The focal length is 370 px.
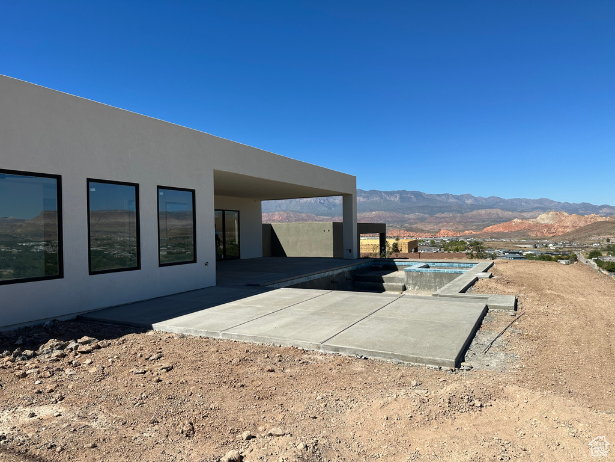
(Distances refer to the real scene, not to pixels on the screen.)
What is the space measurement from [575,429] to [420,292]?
9845mm

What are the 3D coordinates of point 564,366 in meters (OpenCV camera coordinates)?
(2.60, 1.36, 3.79)

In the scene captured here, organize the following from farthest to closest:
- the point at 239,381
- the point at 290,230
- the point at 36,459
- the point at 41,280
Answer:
1. the point at 290,230
2. the point at 41,280
3. the point at 239,381
4. the point at 36,459

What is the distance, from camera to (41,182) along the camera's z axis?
582cm

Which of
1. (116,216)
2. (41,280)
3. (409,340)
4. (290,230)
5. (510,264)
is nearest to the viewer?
(409,340)

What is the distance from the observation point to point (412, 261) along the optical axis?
50.5 ft

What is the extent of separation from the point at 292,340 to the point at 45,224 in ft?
14.4

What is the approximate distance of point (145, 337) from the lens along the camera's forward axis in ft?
16.7

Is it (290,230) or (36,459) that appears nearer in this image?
(36,459)

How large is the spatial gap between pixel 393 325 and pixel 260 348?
72.6 inches

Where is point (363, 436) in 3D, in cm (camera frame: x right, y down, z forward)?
(38, 140, 255)

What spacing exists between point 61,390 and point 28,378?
582mm

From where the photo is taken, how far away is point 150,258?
7.51 m

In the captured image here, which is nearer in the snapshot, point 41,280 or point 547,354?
point 547,354

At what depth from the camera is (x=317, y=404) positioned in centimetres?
306

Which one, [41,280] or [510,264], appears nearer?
[41,280]

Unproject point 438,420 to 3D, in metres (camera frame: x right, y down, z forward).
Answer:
(0.95, 1.37, 2.71)

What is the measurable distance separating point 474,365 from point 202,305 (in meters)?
4.66

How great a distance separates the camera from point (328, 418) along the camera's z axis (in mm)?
2828

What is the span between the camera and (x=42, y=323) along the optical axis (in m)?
5.77

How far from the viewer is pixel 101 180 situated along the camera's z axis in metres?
6.60

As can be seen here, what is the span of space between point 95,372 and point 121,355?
0.49m

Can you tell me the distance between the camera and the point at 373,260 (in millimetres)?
15461
